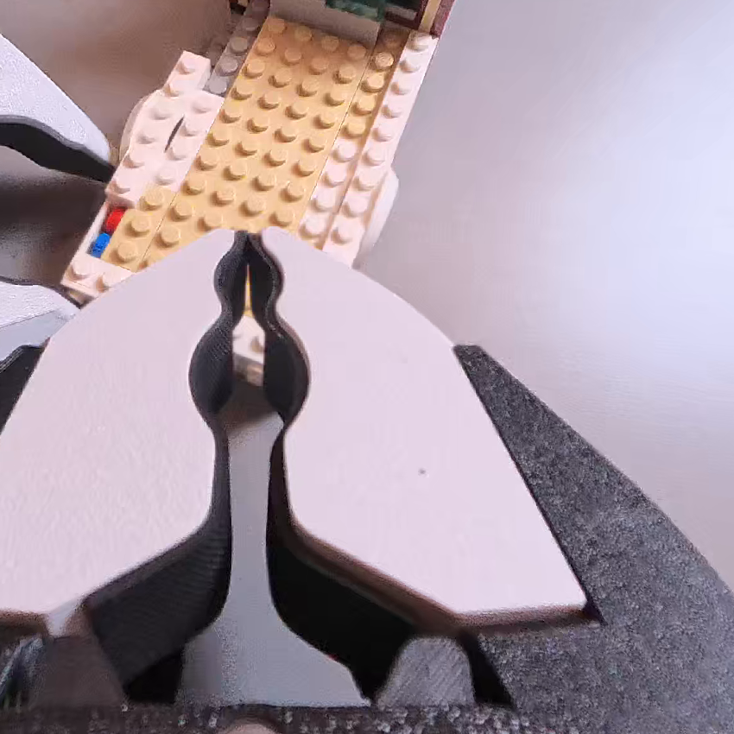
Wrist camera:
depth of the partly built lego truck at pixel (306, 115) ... 7 inches
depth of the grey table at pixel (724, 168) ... 9 inches
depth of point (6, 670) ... 2 inches
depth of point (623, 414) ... 8 inches
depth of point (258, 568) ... 7 inches
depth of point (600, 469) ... 3 inches
